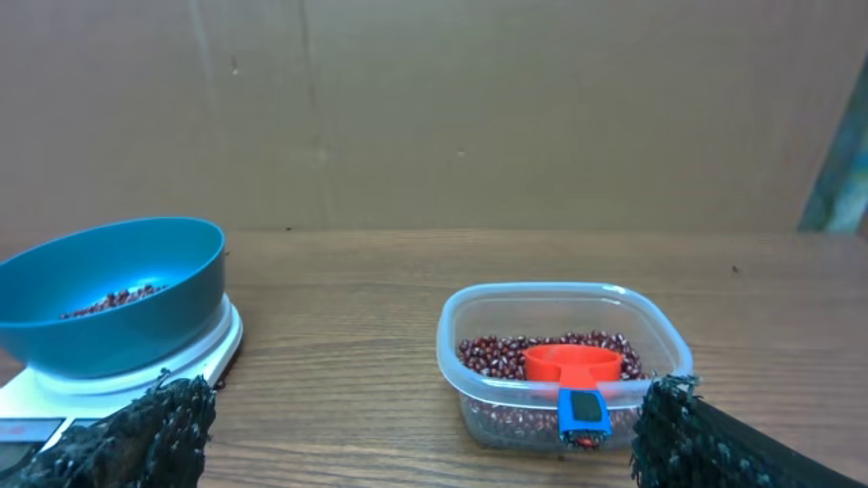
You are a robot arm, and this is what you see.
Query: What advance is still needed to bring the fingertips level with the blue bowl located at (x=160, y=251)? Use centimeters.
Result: 30.3 centimeters
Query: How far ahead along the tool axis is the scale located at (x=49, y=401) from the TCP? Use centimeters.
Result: 16.6 centimeters
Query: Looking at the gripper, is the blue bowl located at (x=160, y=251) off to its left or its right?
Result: left
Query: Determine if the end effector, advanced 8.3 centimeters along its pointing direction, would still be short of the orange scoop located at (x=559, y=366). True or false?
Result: true
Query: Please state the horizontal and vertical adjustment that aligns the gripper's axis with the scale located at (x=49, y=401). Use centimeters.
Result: left by 27.7 centimeters, then down by 16.6 centimeters
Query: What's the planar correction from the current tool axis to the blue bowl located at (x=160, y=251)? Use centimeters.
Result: left by 26.0 centimeters, then down by 11.1 centimeters
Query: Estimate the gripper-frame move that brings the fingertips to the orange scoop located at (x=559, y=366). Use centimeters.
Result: right by 7.9 centimeters, then down by 11.3 centimeters, then forward by 14.5 centimeters
